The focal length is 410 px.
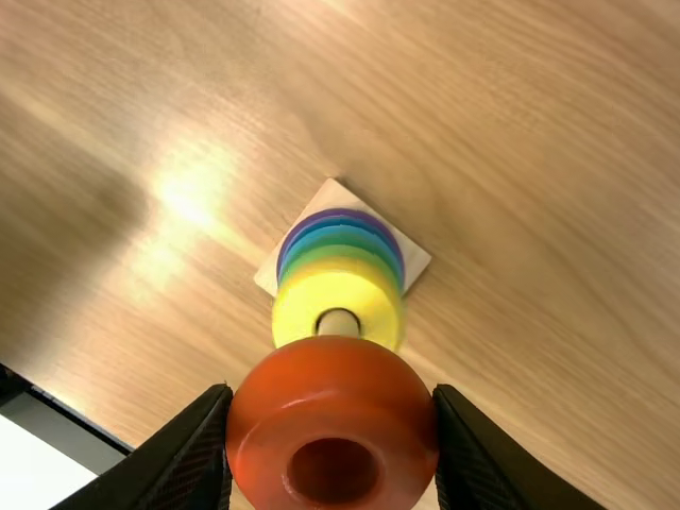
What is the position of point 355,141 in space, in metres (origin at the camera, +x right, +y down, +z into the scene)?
(0.015, -0.076, 0.271)

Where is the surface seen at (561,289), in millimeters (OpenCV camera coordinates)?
(158, 23, 284)

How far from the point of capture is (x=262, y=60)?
26.4 centimetres

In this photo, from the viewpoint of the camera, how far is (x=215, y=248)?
286 mm

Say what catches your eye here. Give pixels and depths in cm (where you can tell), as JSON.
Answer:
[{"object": "wooden peg", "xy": [337, 324], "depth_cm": 14.0}, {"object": "orange ring", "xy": [330, 376]}, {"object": "yellow ring", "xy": [340, 282]}]

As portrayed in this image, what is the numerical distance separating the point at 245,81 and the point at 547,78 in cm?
19.4

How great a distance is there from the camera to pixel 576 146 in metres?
0.267

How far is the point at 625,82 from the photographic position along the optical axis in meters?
0.260

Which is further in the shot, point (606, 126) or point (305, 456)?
point (606, 126)

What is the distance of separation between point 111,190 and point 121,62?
8.5 cm

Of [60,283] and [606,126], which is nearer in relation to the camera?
[606,126]

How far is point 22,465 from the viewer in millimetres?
323

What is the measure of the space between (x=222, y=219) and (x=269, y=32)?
0.125 metres

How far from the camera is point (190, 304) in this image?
29.3cm

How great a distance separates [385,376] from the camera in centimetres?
8.1

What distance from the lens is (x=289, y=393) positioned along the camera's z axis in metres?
0.077

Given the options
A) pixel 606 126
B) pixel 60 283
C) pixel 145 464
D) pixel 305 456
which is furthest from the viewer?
pixel 60 283
